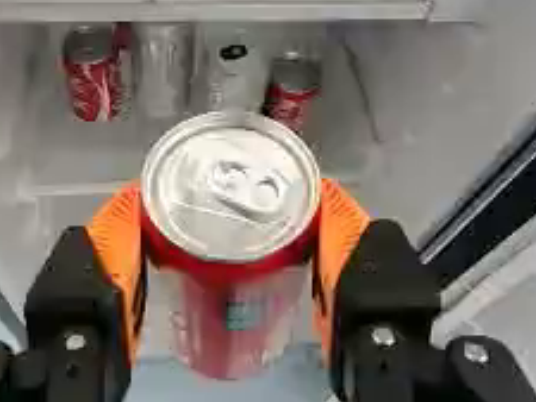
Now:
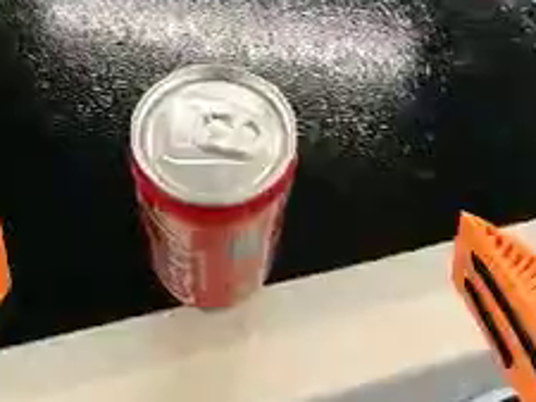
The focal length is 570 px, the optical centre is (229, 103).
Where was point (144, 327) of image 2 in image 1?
out of view
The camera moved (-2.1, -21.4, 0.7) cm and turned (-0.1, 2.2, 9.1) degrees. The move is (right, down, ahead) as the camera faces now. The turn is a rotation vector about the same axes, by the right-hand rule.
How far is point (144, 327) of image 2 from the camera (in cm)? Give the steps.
Match in image 1: out of view, so can't triangulate
Depth: about 24.6 cm
